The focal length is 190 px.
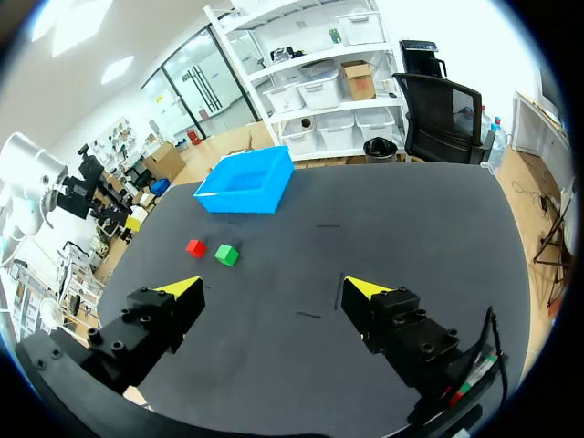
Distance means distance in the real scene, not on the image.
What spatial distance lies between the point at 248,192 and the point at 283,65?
1210 millimetres

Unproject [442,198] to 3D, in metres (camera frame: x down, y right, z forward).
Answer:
(-0.028, 0.303, 0.269)

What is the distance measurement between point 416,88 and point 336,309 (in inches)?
38.08

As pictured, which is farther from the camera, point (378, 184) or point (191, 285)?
point (378, 184)

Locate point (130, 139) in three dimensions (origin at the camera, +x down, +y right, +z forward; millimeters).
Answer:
(-1830, -3723, 3412)

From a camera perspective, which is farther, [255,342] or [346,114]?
[346,114]

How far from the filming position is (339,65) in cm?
117.7

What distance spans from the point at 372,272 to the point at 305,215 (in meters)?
0.174

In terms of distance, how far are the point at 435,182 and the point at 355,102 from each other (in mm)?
1090

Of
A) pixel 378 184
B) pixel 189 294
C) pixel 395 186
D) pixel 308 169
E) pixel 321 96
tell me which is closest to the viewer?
pixel 189 294

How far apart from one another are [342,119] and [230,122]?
286.4 centimetres

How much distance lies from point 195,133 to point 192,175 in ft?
5.613

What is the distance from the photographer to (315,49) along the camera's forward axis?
1182 mm

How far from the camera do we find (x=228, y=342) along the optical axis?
25.4cm

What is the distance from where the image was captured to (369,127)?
1224 millimetres

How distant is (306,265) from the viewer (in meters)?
0.304

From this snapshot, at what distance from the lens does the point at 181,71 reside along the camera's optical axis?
2760 millimetres

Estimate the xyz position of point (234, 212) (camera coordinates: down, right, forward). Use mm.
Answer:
(-3, -114, 470)

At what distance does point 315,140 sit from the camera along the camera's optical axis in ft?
5.041

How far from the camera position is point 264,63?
1.236 metres

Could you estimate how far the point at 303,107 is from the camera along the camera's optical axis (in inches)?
52.71

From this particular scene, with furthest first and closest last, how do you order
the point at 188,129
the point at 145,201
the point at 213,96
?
the point at 188,129, the point at 213,96, the point at 145,201

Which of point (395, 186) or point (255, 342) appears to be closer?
point (255, 342)
